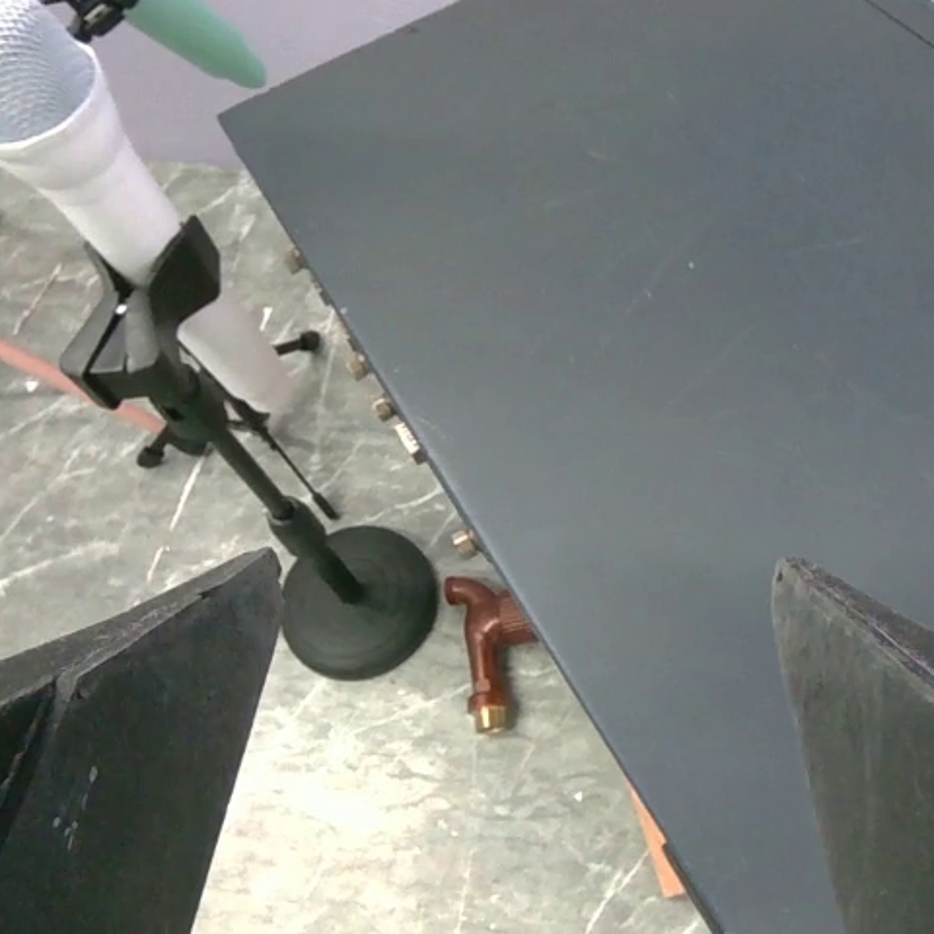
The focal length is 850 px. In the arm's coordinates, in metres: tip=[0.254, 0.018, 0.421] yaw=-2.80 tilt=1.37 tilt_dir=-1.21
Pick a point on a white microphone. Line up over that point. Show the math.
White microphone: at (14, 78)
Spot straight below the gripper: (571, 703)
Error right in the image ≈ -0.160 m
Error up in the image ≈ 0.166 m
Image right, in the arm's axes = (cos(yaw), sin(yaw)) = (cos(-2.80), sin(-2.80)) = (-0.942, -0.335)
Image up, in the arm's axes = (-sin(yaw), cos(yaw)) = (0.335, -0.942)
Move = error right × image right + error up × image up = -0.160 × (-0.942, -0.335) + 0.166 × (0.335, -0.942) = (0.206, -0.103) m
Target = tip + move = (0.254, 0.018) + (0.206, -0.103) = (0.460, -0.085) m
Length of the move = √(0.206² + (-0.103)²) = 0.230 m
Lined up before the move (within 0.02 m)? 0.230 ≥ 0.02, so no
